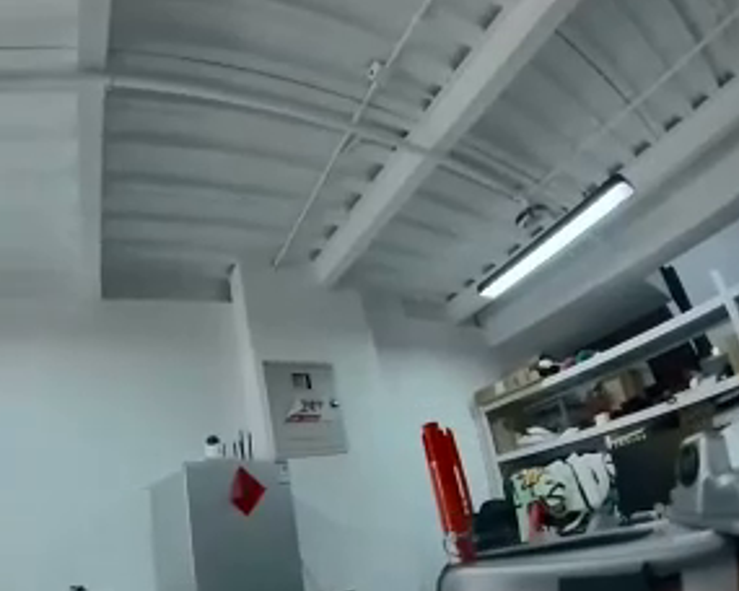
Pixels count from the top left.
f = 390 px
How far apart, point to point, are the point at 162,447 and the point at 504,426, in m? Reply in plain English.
distance from the point at 162,447 to the point at 504,426 is roughly 2.47 m
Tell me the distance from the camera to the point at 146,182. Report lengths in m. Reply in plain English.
In camera coordinates, the point at 146,182 has a depth of 1.73 m.
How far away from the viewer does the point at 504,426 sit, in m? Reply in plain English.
From where the picture was taken, the point at 504,426 is about 3.01 m away.
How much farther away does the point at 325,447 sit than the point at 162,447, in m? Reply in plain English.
Along the viewing axis, the point at 325,447 lies beyond the point at 162,447 by 0.36 m.
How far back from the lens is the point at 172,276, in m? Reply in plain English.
The distance between the lens and the point at 172,276 is 2.31 m.
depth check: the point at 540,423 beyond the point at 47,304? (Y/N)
Y
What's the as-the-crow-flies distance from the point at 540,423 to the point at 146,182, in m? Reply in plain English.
From the point at 540,423 to the point at 146,182 it is 3.31 m.
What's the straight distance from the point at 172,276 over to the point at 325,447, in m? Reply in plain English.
As the crow flies, the point at 172,276 to the point at 325,447 is 1.43 m.
